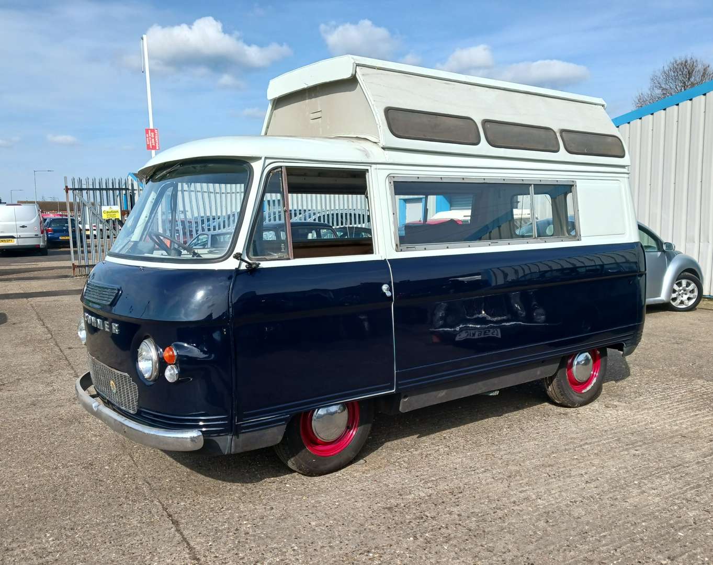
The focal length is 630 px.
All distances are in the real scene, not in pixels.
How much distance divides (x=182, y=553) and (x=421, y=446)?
6.66ft

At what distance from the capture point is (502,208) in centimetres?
500

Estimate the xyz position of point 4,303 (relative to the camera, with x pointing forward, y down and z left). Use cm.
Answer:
(1173, 40, 658)

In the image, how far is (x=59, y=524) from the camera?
11.6 feet

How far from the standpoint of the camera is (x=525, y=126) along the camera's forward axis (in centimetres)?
521

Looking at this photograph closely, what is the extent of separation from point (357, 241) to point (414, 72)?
1.46m

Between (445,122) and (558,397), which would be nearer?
(445,122)

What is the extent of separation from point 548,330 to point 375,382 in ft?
5.61

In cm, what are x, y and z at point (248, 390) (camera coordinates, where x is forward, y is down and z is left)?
(361, 62, 62)

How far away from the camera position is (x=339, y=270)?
3930 mm

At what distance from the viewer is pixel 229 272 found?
3.58m

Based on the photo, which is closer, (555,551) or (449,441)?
(555,551)

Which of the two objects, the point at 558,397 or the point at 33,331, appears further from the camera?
the point at 33,331

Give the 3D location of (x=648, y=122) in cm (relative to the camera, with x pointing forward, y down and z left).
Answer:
(1251, -320, -583)

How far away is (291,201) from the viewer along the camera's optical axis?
397cm

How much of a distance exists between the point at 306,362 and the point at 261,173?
3.85 feet

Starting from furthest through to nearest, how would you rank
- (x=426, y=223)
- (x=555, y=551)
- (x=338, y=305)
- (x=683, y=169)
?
(x=683, y=169) > (x=426, y=223) > (x=338, y=305) > (x=555, y=551)

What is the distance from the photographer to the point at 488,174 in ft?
16.1

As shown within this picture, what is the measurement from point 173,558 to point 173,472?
1084 mm

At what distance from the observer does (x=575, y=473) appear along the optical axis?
13.8 feet

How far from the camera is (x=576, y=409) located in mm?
5609

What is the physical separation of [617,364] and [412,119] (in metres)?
4.18

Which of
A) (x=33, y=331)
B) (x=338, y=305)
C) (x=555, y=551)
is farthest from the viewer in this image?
(x=33, y=331)
